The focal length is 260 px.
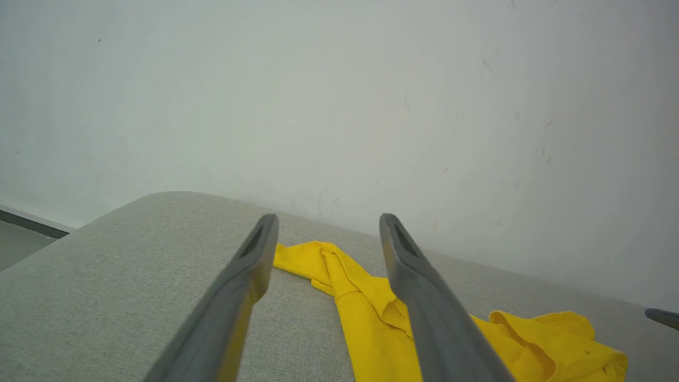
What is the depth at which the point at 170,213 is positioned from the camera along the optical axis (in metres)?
0.39

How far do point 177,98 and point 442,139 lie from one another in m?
0.54

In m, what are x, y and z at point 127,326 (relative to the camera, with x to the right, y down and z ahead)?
(-0.179, 0.120, 0.216)

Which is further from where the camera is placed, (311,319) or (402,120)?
(402,120)

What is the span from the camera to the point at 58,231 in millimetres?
748

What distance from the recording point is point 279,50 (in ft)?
1.57

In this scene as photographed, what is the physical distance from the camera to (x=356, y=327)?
23.7cm

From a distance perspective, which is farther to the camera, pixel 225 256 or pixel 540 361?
pixel 225 256

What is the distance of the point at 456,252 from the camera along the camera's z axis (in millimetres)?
594

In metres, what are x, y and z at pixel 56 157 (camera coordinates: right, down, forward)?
(-0.710, -0.070, 0.628)

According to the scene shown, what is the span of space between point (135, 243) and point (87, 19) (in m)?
0.51

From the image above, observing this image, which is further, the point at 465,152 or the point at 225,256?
the point at 465,152

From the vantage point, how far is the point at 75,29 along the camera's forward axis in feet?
1.64

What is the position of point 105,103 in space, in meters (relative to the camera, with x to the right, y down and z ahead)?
(-0.510, -0.180, 0.557)

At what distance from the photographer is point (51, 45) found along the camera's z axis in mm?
517

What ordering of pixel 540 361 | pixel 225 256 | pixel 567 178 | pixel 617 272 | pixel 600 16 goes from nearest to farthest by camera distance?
1. pixel 540 361
2. pixel 225 256
3. pixel 600 16
4. pixel 567 178
5. pixel 617 272

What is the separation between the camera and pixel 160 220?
1.207 feet

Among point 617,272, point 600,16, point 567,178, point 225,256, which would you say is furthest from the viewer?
point 617,272

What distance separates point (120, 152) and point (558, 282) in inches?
42.25

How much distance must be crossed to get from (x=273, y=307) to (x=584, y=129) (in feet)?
1.96

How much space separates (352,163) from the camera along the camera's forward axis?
54.5cm

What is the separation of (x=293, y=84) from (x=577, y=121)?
1.732 ft

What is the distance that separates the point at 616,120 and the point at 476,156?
0.25 metres
